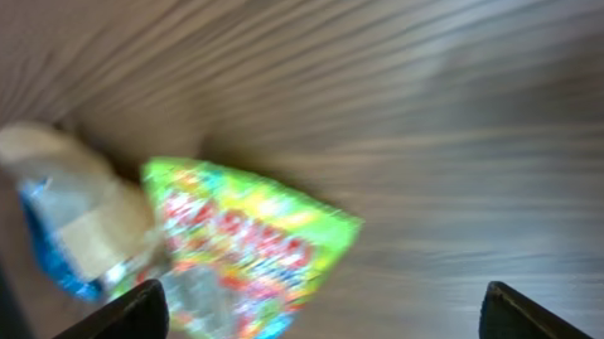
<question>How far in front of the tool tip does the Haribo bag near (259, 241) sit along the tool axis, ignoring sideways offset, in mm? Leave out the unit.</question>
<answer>159</answer>
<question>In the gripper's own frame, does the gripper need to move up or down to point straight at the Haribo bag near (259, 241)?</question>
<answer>down</answer>
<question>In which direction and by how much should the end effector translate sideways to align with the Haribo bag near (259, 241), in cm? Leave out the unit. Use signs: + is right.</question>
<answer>-4.4</answer>
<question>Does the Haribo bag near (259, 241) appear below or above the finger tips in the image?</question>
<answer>above</answer>
